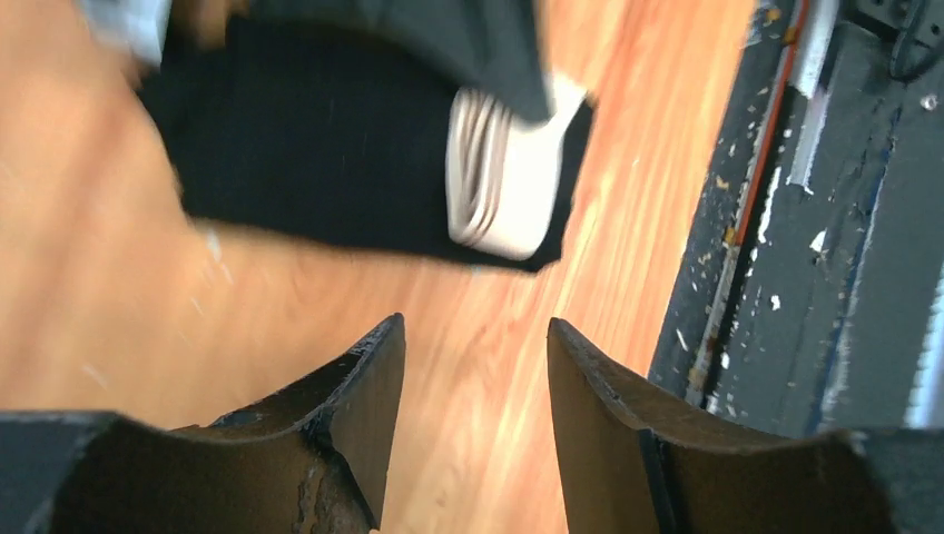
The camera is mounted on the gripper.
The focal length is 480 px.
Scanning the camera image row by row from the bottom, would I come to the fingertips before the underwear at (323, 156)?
Yes.

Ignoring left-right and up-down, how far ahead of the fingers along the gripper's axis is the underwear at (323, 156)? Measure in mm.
94 mm.

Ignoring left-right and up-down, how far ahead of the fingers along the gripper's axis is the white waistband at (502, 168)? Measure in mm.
81 mm.

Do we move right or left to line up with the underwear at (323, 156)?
Left.

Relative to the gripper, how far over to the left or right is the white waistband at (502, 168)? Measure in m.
Right: 0.010 m.

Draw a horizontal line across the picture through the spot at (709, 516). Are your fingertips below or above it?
Above.

